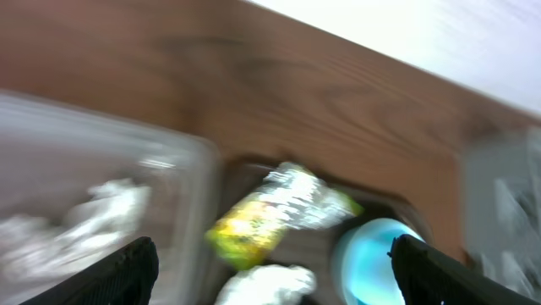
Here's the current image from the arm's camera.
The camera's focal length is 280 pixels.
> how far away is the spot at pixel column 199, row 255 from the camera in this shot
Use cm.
28.6 centimetres.
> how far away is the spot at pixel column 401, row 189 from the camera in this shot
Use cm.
39.5 centimetres.
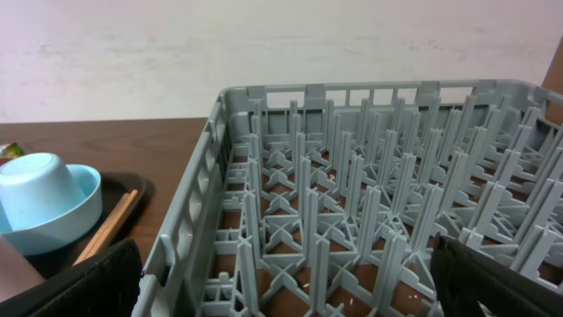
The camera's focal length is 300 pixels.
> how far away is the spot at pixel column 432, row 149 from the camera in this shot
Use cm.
36.1 centimetres.
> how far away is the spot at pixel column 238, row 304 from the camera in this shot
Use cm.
25.0 centimetres.
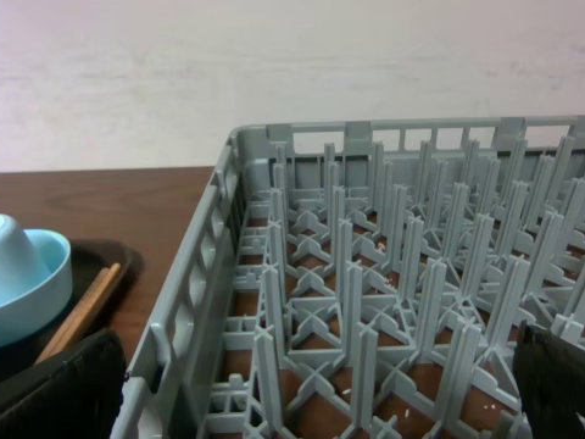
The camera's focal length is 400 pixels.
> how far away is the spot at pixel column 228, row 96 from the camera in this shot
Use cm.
56.0 centimetres.
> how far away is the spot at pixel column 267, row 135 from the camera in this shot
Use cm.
45.9 centimetres.
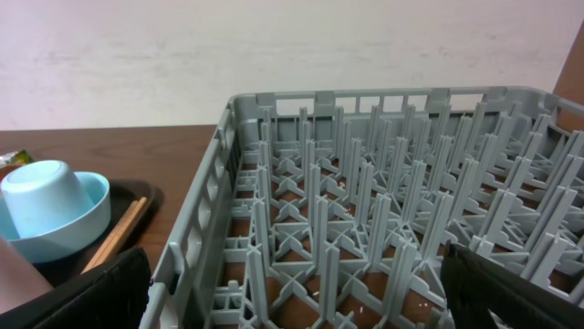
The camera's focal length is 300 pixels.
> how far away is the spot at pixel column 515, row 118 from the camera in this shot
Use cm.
46.8 centimetres.
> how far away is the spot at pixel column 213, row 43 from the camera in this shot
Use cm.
53.0 centimetres.
